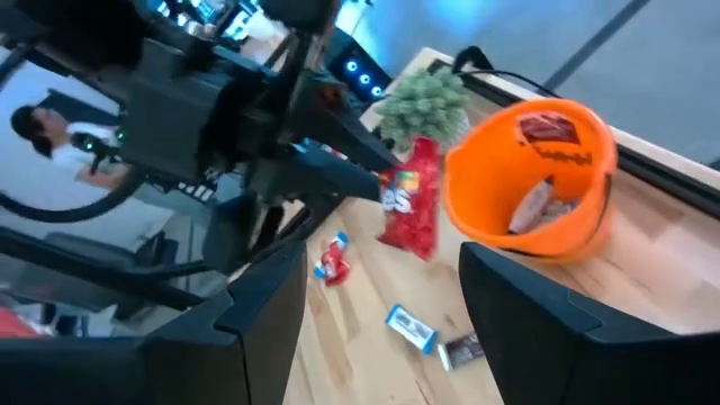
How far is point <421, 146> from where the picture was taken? 7.3 in.
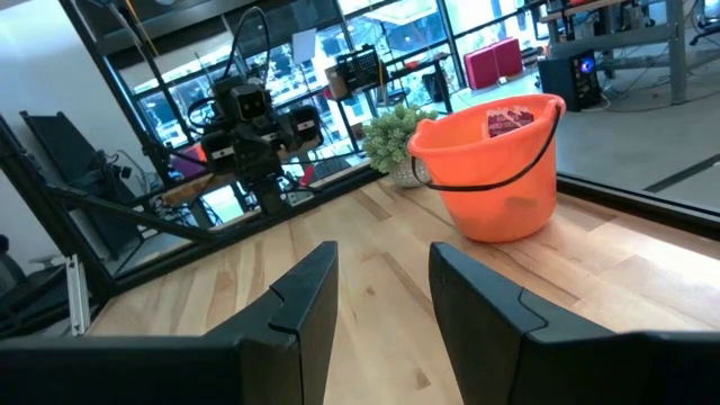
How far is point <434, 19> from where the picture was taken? 147.5 in.
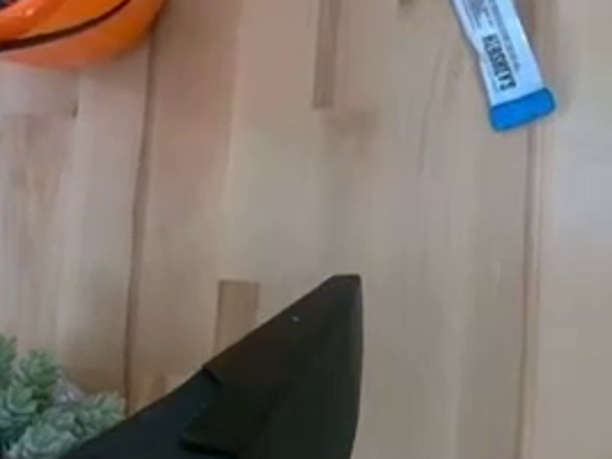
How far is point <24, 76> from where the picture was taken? 17.6 in.
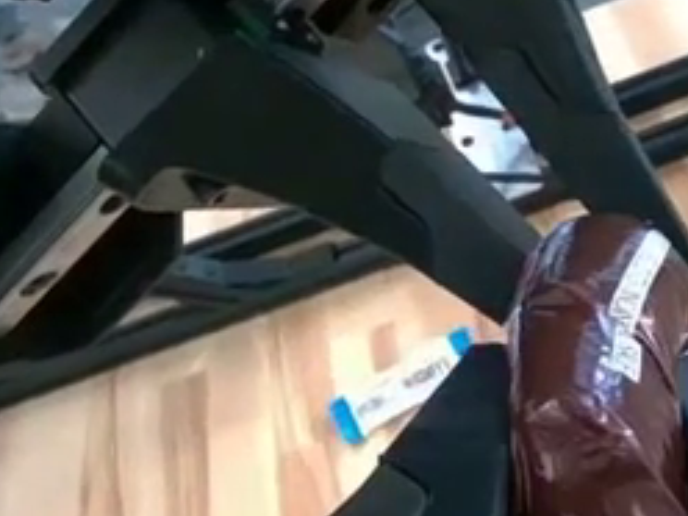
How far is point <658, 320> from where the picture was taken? 3.6 in.
